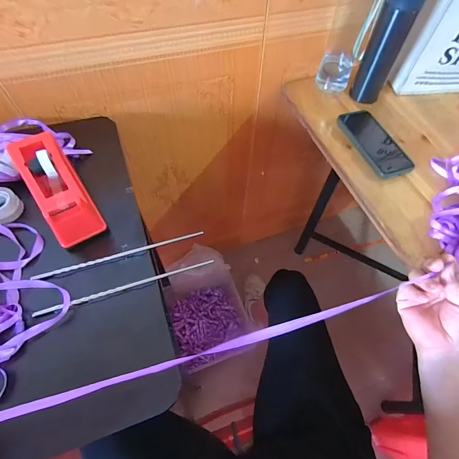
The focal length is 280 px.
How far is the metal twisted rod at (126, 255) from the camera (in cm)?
38.4
